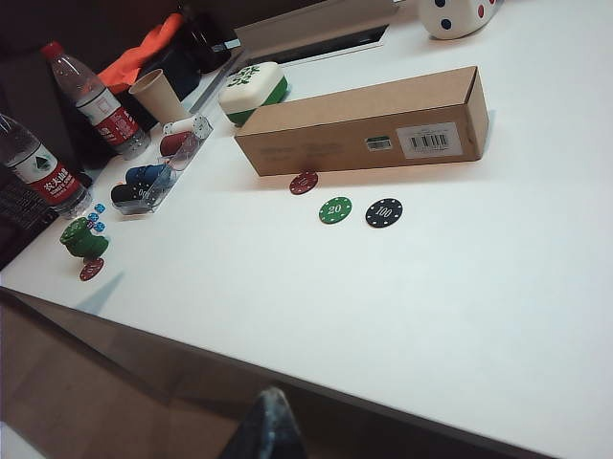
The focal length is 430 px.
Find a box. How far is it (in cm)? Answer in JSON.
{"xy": [365, 123], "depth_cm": 45.5}
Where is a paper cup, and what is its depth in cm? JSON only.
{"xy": [158, 94], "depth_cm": 81.3}
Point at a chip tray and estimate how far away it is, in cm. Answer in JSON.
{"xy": [158, 171], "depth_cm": 66.9}
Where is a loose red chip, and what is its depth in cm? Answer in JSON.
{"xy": [92, 269], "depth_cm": 62.1}
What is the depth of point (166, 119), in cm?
84.6
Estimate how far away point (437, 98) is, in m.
0.42
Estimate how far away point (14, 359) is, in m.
1.80
